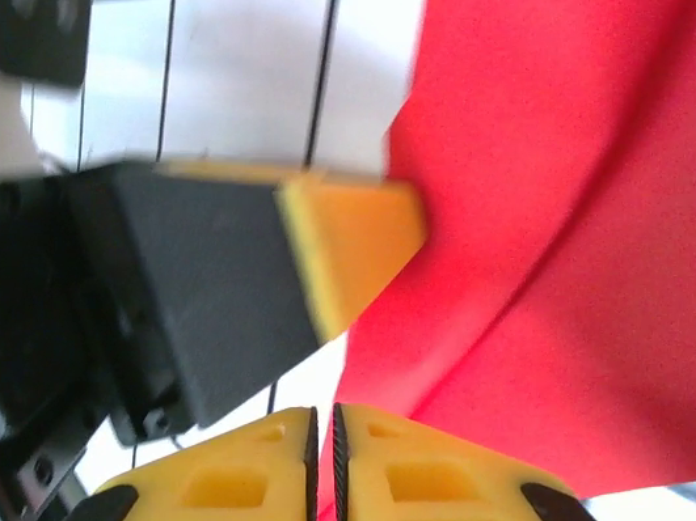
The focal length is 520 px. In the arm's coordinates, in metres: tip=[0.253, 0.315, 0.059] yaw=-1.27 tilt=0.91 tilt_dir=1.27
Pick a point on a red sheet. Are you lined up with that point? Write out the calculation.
Red sheet: at (556, 330)
Spot straight below the gripper: (471, 379)
Offset right in the image ≈ 0.020 m
Offset up in the image ≈ 0.014 m
Image right, in the arm's axes = (cos(yaw), sin(yaw)) = (cos(-1.27), sin(-1.27)) = (0.296, -0.955)
Image up, in the arm's axes = (-sin(yaw), cos(yaw)) = (0.955, 0.296)
Move = offset right × image right + offset up × image up = 0.020 × (0.296, -0.955) + 0.014 × (0.955, 0.296) = (0.019, -0.015) m
Target = tip + move = (0.253, 0.315) + (0.019, -0.015) = (0.272, 0.300) m
Length of the move = √(0.019² + (-0.015)²) = 0.024 m
Lined up (within 0.02 m)? 0.024 ≥ 0.02, so no
